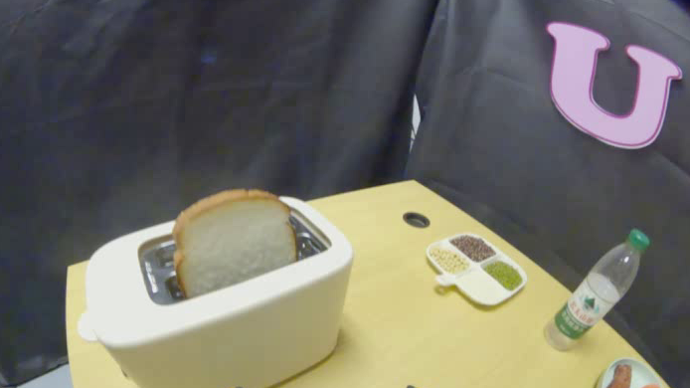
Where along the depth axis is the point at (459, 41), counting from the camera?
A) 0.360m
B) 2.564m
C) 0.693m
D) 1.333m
C
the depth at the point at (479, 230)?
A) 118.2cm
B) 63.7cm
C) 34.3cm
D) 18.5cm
B
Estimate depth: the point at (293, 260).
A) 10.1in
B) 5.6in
A
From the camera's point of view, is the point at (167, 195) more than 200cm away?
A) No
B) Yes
A
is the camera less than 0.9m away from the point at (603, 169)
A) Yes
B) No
A
